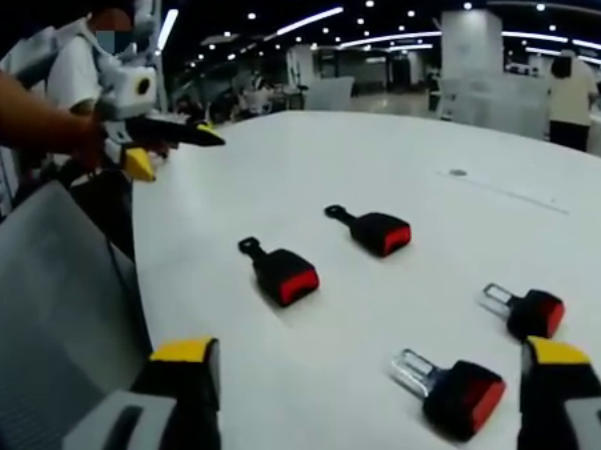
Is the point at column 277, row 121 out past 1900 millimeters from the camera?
No.
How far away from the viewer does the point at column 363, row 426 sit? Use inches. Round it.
6 inches.
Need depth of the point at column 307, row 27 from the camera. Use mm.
5274 millimeters.
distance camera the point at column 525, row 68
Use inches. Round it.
142 inches.
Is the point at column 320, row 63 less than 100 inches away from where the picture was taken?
No.
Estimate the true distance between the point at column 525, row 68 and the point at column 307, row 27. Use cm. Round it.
485 centimeters.
